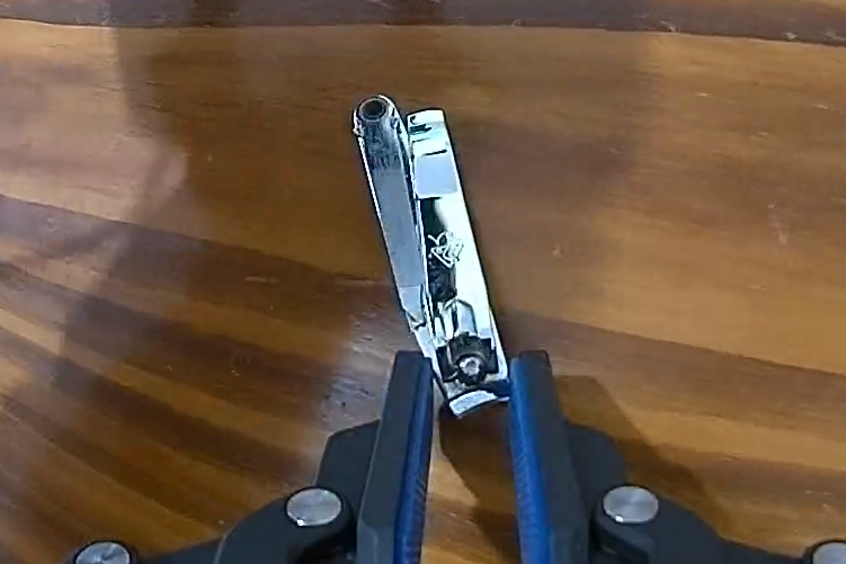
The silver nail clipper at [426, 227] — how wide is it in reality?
1.8 cm
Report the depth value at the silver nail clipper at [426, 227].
14.2 cm
